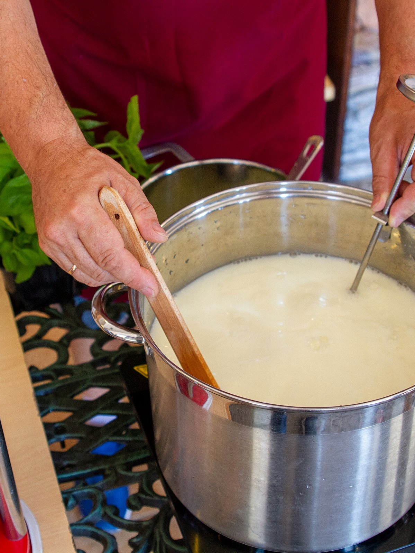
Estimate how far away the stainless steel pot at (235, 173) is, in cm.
105.2
